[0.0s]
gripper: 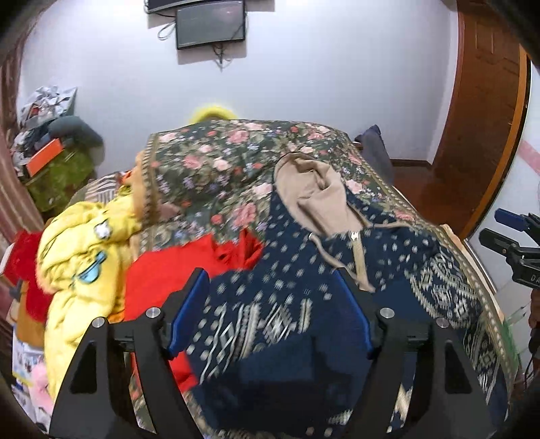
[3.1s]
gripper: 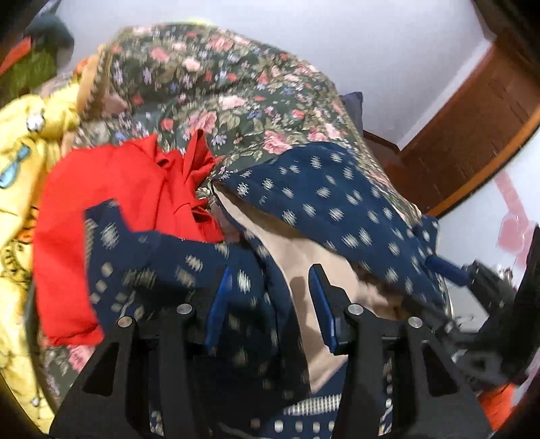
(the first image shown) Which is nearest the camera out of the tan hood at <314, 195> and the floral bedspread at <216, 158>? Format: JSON {"value": "tan hood"}
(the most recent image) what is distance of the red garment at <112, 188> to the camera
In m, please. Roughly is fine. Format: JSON {"value_m": 0.19}
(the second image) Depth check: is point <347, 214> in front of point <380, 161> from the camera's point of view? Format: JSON {"value": true}
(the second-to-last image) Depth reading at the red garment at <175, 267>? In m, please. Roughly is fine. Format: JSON {"value_m": 0.33}
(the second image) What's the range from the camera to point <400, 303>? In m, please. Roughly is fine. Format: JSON {"value_m": 0.15}
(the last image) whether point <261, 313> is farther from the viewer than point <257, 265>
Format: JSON {"value": false}
